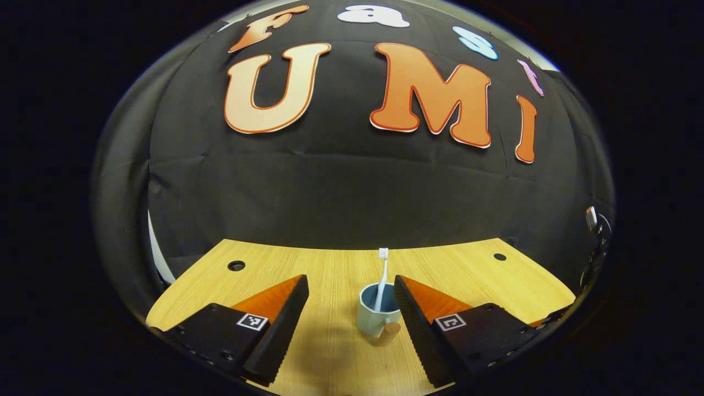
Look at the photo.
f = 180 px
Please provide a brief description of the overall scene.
A two-fingered gripper with black and orange parts is positioned over a light wooden table, where a pale cup holds a white toothbrush. Behind the table hangs a dark cloth backdrop decorated with large, colourful letters. The view is circular, with black surrounding its edges.
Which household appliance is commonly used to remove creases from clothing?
An iron
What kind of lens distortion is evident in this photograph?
Strong fisheye distortion
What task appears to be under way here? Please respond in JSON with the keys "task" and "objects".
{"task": "handling a toothbrush and a cup with a gripper", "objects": ["toothbrush", "cup"]}
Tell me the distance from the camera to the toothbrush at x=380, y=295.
The camera is 265 mm from the toothbrush at x=380, y=295.
